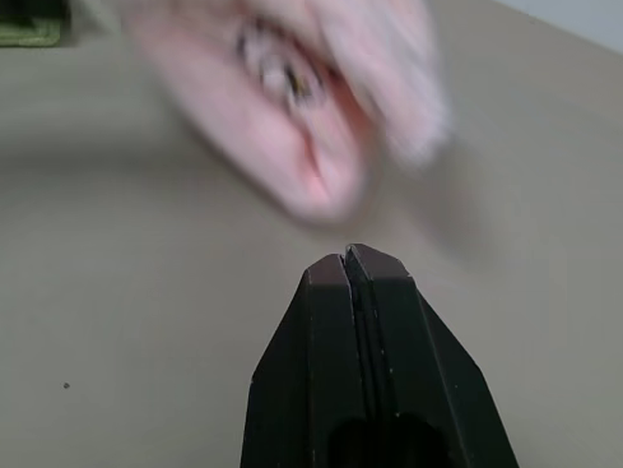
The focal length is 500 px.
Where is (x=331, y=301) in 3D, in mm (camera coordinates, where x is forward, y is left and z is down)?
(73, -3, 10)

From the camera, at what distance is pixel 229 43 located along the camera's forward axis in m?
0.20

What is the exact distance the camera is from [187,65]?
20.7 cm

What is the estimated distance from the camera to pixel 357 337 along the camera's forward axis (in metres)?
0.07

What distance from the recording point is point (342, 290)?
0.07m

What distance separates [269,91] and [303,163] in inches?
1.33

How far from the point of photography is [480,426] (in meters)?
0.06

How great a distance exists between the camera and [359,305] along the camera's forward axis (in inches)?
2.92

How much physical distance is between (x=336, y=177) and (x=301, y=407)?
0.546 feet

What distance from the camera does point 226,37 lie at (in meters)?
0.20

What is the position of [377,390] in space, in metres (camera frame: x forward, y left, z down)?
(0.062, -0.008, 0.019)

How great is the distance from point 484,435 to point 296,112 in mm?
171

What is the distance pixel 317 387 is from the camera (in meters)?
0.06

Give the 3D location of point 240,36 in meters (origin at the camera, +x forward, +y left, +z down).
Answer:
(0.199, 0.028, -0.079)

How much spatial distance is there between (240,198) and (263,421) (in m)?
0.20

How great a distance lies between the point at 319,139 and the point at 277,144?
0.02 meters

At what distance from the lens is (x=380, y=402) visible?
61 mm
